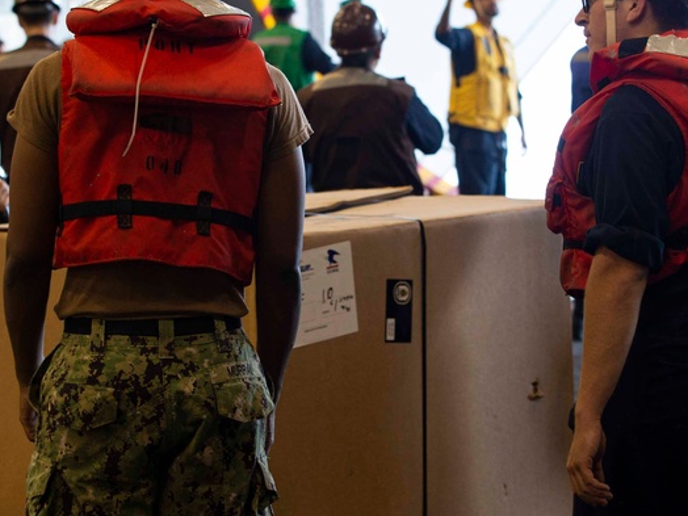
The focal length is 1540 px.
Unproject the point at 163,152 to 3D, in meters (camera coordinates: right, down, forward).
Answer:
(-0.31, -0.18, 2.64)

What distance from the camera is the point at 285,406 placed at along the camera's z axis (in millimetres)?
3458

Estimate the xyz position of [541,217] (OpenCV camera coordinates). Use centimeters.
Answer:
(52, -11, 402)

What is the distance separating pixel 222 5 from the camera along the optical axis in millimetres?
2686

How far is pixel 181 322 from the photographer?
8.87 feet

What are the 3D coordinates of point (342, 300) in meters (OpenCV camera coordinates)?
(0.00, 0.10, 3.55)

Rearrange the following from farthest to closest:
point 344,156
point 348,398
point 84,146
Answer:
point 344,156 → point 348,398 → point 84,146

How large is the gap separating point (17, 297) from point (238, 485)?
533mm

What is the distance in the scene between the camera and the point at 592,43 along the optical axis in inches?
116

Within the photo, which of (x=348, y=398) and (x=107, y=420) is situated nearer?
(x=107, y=420)

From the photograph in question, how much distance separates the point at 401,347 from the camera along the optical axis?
12.1 feet

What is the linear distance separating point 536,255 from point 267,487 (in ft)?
4.76

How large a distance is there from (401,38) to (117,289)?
12787 mm

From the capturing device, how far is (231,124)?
2.69m

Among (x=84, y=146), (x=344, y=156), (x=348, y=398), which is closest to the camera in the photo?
(x=84, y=146)

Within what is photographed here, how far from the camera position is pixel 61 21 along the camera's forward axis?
1683 centimetres

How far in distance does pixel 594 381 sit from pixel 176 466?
29.8 inches

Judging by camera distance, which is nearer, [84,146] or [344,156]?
[84,146]

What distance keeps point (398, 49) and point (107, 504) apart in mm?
12847

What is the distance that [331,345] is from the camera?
3535mm

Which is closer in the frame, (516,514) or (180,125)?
(180,125)

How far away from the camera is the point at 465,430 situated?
151 inches

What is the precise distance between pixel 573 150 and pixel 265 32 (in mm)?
7004
